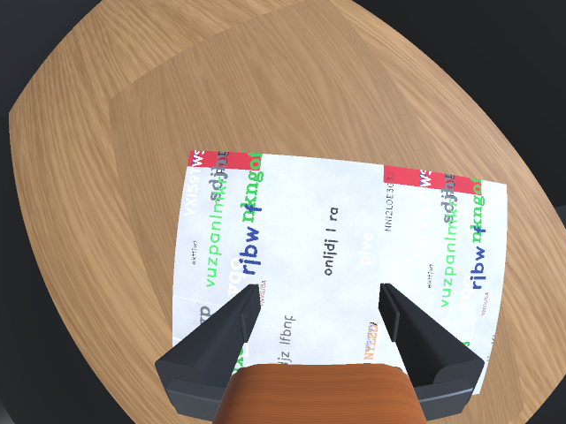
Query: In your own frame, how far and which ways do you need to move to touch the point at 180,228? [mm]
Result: 118 left / 16 up / 81 forward
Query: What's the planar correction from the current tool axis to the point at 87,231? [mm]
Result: 243 left / 8 up
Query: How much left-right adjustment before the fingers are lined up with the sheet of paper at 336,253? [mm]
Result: 13 right
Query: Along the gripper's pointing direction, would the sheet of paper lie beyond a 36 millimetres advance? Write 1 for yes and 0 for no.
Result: 1
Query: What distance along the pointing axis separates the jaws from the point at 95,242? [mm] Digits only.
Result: 77
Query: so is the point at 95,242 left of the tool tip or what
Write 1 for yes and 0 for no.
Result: 1
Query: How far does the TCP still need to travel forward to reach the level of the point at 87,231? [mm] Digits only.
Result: 79
